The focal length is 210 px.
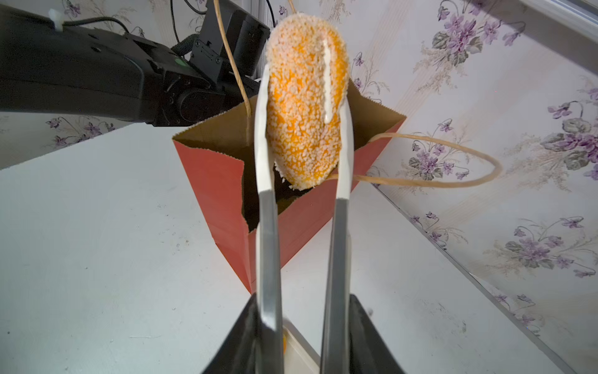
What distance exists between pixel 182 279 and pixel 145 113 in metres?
0.261

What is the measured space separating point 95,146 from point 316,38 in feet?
1.714

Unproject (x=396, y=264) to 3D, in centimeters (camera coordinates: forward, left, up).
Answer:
(44.6, -20.5, -15.6)

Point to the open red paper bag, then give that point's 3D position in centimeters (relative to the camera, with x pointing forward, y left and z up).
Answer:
(214, 181), at (15.5, 6.4, 0.3)

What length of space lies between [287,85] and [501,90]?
39.8 centimetres

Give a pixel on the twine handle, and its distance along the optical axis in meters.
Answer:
[453,181], 0.442 meters

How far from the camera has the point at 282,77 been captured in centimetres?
11.5

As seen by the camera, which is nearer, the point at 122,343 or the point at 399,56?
the point at 122,343

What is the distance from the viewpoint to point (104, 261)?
0.332 m

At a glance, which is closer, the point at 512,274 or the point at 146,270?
the point at 146,270

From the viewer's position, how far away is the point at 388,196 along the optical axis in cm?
56.3

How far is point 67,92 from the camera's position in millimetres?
142

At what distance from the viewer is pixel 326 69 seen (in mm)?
116

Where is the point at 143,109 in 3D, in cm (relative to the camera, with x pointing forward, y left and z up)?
(18.5, 13.9, 6.3)

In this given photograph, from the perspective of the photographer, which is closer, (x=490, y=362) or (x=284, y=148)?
(x=284, y=148)

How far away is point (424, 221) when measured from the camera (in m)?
0.526

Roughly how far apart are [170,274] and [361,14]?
56.2 cm

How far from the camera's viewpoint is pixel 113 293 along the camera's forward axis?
0.315 meters

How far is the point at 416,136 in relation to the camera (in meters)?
0.450
